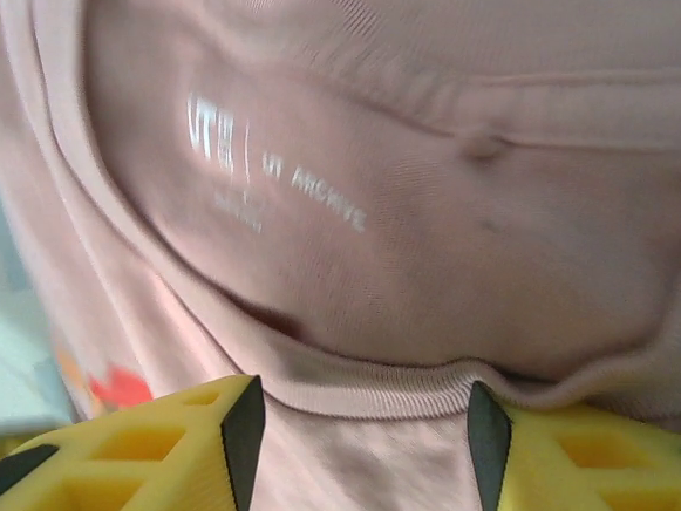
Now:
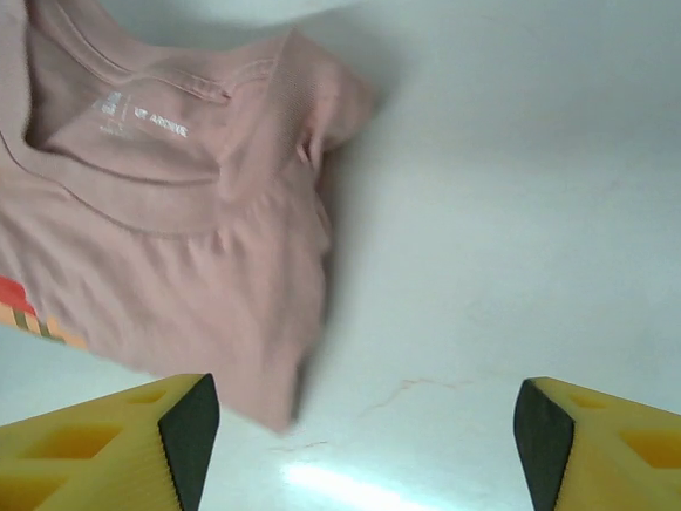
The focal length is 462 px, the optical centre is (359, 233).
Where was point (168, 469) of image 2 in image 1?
on the gripper
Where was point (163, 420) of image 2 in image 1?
on the gripper
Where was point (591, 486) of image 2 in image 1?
on the gripper
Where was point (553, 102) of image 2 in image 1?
out of view
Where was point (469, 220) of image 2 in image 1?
out of view
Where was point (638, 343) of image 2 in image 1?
out of view
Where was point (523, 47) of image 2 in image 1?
out of view
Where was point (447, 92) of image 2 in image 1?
out of view
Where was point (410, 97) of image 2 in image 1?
out of view
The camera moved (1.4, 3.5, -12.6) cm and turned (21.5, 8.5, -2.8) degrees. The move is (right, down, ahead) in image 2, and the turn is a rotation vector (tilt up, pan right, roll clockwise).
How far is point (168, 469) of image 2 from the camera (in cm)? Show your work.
Same point in image 1: it moves with the camera, so can't triangulate
Depth by eye ≈ 7.3 cm
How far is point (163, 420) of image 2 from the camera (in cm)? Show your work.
Same point in image 1: it moves with the camera, so can't triangulate
Depth by eye ≈ 7.2 cm
